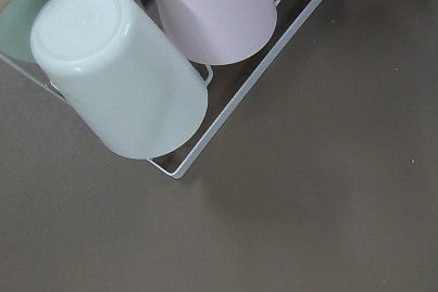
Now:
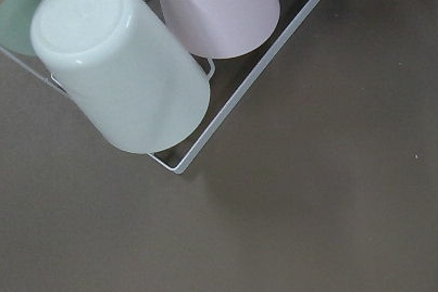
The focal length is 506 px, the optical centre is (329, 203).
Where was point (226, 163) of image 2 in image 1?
[224, 168]
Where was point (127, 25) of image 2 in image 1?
[126, 33]
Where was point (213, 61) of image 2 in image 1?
[211, 67]
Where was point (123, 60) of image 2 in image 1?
[121, 67]
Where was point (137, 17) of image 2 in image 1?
[135, 25]
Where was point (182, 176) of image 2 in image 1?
[180, 181]
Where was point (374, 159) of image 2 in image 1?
[371, 163]
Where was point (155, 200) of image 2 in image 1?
[154, 204]
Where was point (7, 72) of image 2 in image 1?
[7, 78]
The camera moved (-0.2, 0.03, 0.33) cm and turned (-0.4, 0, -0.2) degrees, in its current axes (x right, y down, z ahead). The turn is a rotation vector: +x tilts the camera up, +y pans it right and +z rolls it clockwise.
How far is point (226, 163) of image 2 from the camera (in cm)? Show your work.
Match in image 1: (224, 168)
Lens distortion: small
With the camera's turn undone = (224, 168) rotated by (0.4, 0, 0.2) degrees = (224, 164)
Parallax in x = 224 - 226 = -2 px, too small to triangulate
Depth by eye ≈ 40.0 cm
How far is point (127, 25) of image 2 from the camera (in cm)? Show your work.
Match in image 1: (126, 33)
Lens distortion: small
With the camera's turn undone = (126, 33) rotated by (0.4, 0, 0.2) degrees = (126, 28)
Parallax in y = 28 - 25 = 3 px, too small to triangulate
Depth by eye ≈ 25.0 cm
